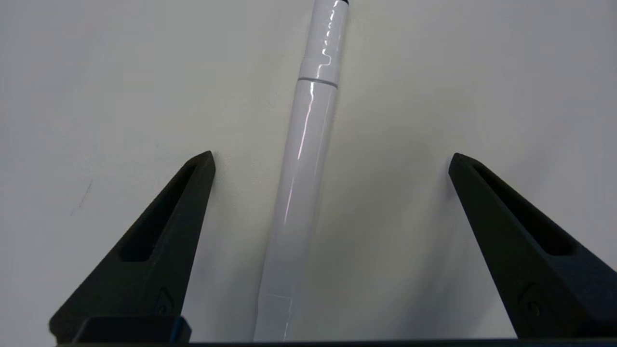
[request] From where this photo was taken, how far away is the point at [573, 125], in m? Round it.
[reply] I'd say 0.14 m.
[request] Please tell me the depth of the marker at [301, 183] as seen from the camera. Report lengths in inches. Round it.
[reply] The marker at [301, 183] sits about 5 in away.
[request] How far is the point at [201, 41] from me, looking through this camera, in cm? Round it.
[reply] 13 cm.
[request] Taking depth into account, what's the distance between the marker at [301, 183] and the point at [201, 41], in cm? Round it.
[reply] roughly 7 cm
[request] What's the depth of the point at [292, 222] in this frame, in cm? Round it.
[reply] It's about 13 cm away.
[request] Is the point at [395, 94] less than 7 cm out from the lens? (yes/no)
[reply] No
